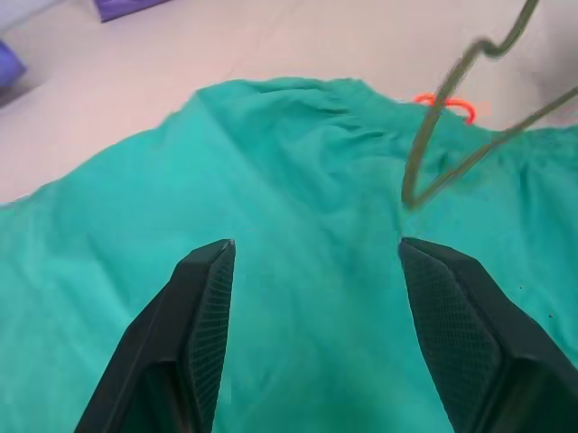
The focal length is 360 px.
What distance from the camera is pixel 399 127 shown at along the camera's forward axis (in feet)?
0.85

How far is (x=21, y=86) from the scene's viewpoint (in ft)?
1.31

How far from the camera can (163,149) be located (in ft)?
0.89

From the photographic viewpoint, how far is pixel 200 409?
0.07 m

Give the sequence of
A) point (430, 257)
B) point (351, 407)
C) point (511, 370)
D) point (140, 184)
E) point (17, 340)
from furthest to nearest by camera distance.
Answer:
point (140, 184), point (17, 340), point (351, 407), point (430, 257), point (511, 370)

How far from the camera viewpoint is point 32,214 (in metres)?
0.25

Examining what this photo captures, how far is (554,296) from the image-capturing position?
0.17m

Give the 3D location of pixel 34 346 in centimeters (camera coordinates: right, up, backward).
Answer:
(-13.3, -6.7, -18.6)

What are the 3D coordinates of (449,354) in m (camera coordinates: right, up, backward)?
(0.034, -0.028, -0.074)

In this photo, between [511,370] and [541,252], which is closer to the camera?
[511,370]

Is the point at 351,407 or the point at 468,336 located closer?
the point at 468,336

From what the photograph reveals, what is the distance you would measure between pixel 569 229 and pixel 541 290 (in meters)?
0.04

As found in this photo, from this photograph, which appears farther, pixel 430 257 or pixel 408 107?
pixel 408 107

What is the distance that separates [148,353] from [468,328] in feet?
0.19

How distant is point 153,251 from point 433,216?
0.17 metres

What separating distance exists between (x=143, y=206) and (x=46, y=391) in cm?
11.8

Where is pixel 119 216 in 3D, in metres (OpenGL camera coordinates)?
(-0.113, 0.002, -0.240)

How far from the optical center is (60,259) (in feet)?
0.72

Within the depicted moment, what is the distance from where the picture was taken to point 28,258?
222 millimetres

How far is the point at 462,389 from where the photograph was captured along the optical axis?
70 mm

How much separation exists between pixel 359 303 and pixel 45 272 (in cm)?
18.6

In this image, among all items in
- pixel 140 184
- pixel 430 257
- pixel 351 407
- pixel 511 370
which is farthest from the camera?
pixel 140 184

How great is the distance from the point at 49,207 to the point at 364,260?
0.22m
